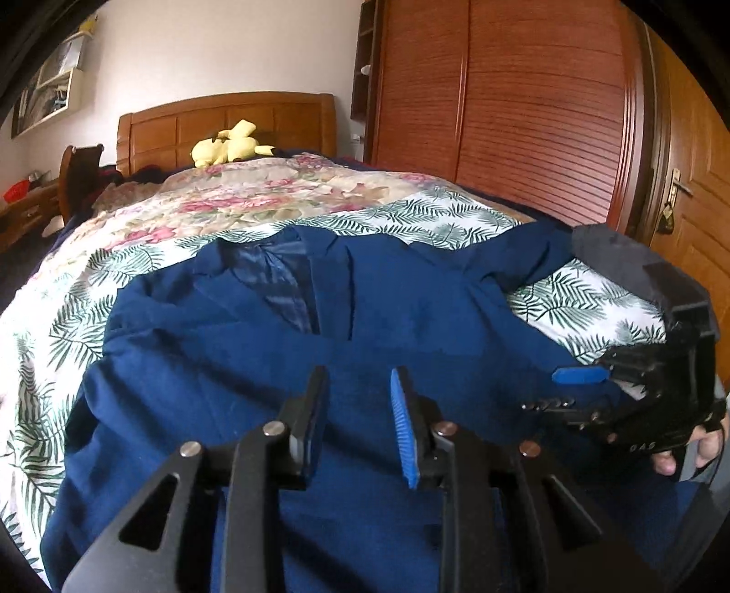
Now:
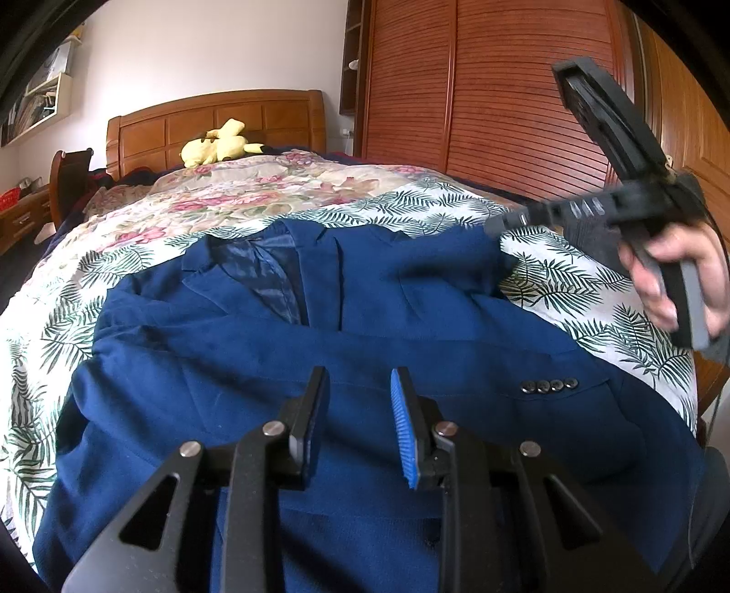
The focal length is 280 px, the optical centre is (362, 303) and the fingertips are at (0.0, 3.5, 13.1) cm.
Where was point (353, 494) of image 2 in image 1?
[358, 499]
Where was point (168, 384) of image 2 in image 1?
[182, 389]
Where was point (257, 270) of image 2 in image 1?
[268, 276]
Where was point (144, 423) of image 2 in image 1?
[159, 428]
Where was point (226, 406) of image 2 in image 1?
[241, 414]
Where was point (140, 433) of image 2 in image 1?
[155, 436]
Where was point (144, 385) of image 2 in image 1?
[159, 389]
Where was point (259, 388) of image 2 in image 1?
[271, 396]
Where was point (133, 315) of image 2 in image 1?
[145, 318]
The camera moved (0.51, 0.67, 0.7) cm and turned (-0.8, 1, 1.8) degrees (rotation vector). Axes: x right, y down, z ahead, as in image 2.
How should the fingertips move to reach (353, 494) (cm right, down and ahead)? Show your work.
Match in image 1: (358, 499)
Lens distortion: too large to triangulate
Depth ≈ 10.6 cm
Right of the camera ≈ -0.4 cm
Down from the camera ≈ 8.7 cm
Offset = (right, down, depth) − fingertips = (-0.4, 8.7, 10.6) − (0.0, 3.5, 13.1) = (-0.4, 5.2, -2.5) cm
If I closed now, would that point be between the fingertips? no
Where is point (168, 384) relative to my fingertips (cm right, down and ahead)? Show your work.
Match in image 1: (182, 389)
Lens distortion: too large to triangulate
Depth ≈ 14.3 cm
Right of the camera ≈ -12.4 cm
Down from the camera ≈ 5.2 cm
Offset = (right, down, depth) − fingertips = (-12.4, 5.2, 14.3) − (0.0, 3.5, 13.1) = (-12.4, 1.7, 1.2) cm
If I closed now, would that point be between the fingertips? no
